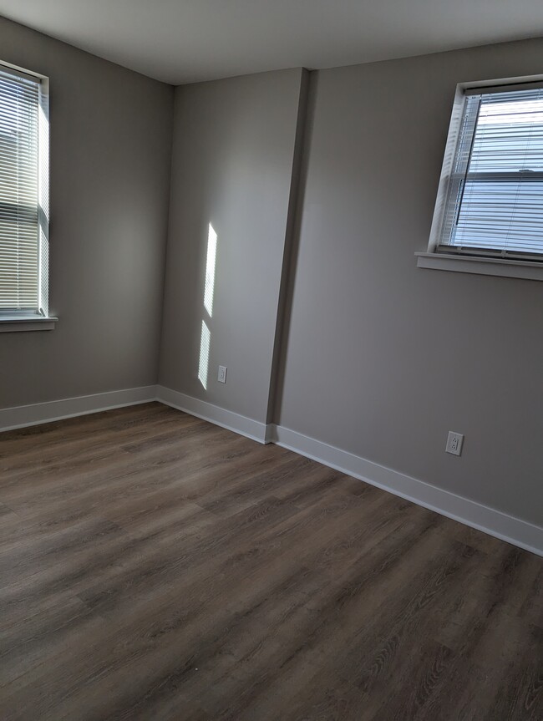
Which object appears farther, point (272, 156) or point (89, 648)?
point (272, 156)

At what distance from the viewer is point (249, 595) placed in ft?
6.61

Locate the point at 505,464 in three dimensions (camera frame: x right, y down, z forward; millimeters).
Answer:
(1171, 522, 2625)

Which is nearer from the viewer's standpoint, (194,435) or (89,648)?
(89,648)

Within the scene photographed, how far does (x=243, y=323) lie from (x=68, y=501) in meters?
1.62

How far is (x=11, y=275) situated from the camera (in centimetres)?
321

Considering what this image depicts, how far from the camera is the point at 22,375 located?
334 centimetres

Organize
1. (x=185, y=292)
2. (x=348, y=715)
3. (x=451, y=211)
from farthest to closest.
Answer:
(x=185, y=292) > (x=451, y=211) > (x=348, y=715)

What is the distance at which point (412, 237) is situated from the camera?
9.34 feet

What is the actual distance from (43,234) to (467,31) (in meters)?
2.59

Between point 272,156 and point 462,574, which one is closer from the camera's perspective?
point 462,574

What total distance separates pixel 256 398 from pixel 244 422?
0.21 m

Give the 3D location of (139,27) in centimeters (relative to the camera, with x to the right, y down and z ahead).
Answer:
(-70, -175, 276)

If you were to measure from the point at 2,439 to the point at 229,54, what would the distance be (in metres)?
2.63

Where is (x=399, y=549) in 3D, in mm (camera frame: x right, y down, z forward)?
(597, 879, 2445)

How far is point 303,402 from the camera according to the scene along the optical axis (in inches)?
135

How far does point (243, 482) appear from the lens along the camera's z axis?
9.66ft

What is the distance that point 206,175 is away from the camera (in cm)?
371

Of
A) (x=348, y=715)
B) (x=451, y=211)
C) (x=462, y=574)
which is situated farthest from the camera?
(x=451, y=211)

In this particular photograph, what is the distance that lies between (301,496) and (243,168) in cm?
214

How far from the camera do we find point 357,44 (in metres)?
2.67

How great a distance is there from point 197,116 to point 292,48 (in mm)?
1103

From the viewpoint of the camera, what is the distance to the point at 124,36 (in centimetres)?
291
